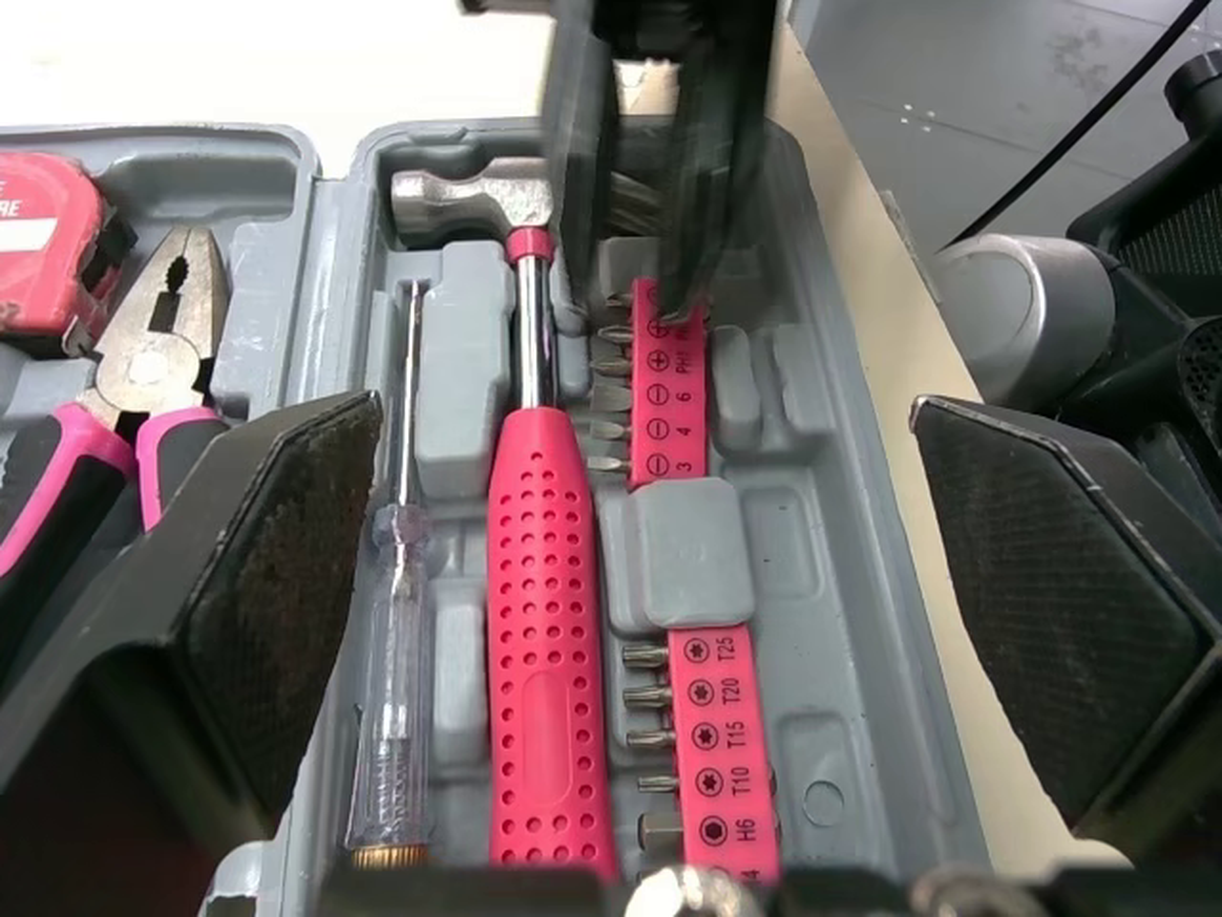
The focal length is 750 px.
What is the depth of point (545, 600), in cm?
13.8
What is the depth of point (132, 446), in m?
0.158
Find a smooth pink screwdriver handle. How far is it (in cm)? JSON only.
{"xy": [545, 663], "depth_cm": 13.3}
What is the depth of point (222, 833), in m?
0.065
